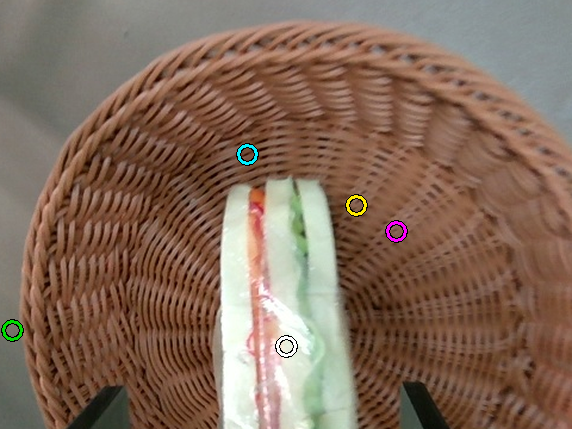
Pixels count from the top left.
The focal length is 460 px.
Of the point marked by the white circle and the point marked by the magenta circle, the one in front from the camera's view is the point marked by the white circle.
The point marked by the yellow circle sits 9.6 inches from the camera.
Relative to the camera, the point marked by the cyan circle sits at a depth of 10.0 inches.
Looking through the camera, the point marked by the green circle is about 12.6 inches away.
